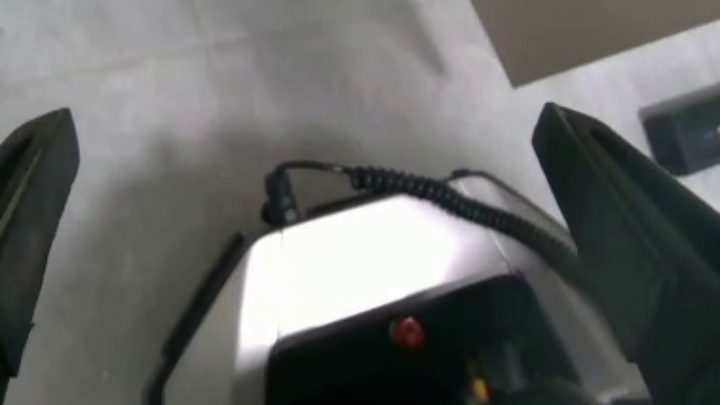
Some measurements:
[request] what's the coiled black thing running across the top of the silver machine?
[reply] a coiled cable
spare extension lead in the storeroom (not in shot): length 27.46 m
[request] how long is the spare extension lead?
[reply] The spare extension lead is 27.46 m long.
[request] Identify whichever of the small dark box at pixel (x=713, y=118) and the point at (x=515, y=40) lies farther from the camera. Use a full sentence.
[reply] Between the small dark box at pixel (x=713, y=118) and the point at (x=515, y=40), the one lying at greater depth is the small dark box at pixel (x=713, y=118).
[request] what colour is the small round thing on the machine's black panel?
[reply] red
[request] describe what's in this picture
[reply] A blurry view between two dark gripper fingers of a silver and black machine with a coiled cable, sitting above a grey floor with a dark box and a brownish panel off to the right.
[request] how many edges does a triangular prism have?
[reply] 9 edges
